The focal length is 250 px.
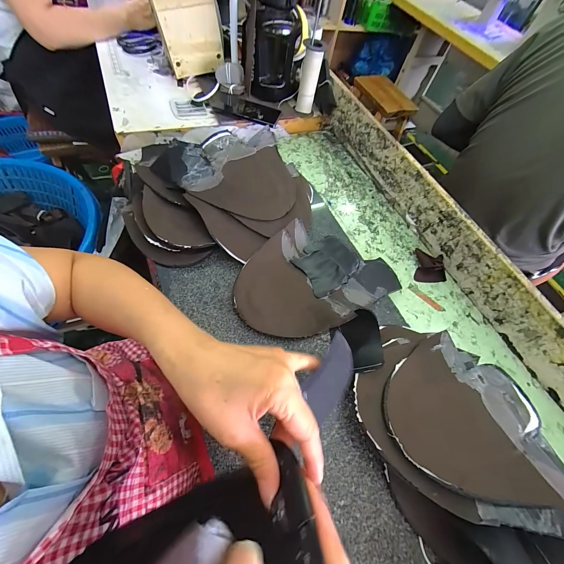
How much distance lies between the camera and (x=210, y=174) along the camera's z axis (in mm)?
416

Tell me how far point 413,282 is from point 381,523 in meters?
0.370

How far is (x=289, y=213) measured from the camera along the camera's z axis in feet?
1.485

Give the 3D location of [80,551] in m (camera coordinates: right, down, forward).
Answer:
(-0.144, 0.193, 0.179)

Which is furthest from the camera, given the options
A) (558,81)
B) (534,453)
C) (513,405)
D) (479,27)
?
(479,27)

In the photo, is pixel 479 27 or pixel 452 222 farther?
pixel 479 27

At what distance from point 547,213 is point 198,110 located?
2.907ft

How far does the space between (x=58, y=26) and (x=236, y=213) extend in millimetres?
811

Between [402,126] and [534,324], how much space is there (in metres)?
1.622

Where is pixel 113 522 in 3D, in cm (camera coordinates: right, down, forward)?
(-14.1, 20.0, 20.9)

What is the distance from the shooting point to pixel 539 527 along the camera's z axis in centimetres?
21.9

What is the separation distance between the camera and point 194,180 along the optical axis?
0.413 meters

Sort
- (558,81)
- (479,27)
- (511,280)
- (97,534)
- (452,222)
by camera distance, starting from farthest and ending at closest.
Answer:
(479,27) → (558,81) → (452,222) → (511,280) → (97,534)

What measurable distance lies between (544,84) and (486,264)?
47.0cm

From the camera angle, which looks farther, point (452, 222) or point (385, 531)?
point (452, 222)

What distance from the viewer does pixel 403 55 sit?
2021 millimetres

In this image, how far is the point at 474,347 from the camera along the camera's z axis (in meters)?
0.440

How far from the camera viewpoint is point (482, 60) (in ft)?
5.525

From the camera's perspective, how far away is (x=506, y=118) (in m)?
0.618

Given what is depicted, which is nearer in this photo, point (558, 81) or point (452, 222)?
point (452, 222)

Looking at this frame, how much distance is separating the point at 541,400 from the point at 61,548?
0.619 metres

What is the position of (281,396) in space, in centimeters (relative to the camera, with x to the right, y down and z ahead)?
(0.0, 7.4, 16.1)

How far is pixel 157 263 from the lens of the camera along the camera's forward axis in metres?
0.392
